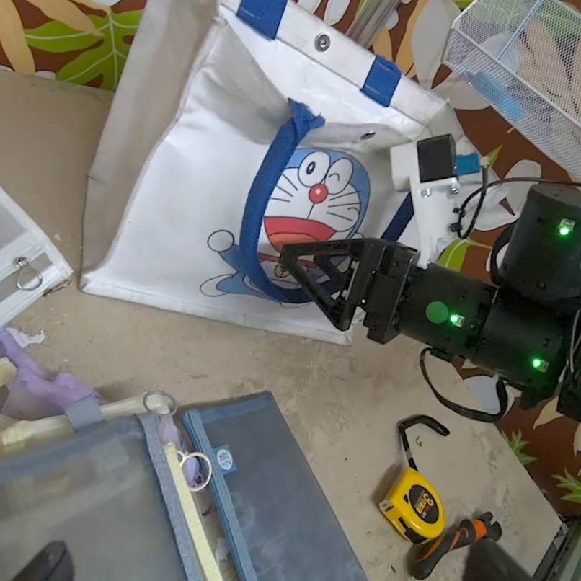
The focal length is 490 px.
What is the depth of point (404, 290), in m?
0.35
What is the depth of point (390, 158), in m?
0.36
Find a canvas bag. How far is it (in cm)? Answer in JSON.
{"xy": [254, 130], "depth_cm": 33.2}
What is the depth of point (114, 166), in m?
0.41
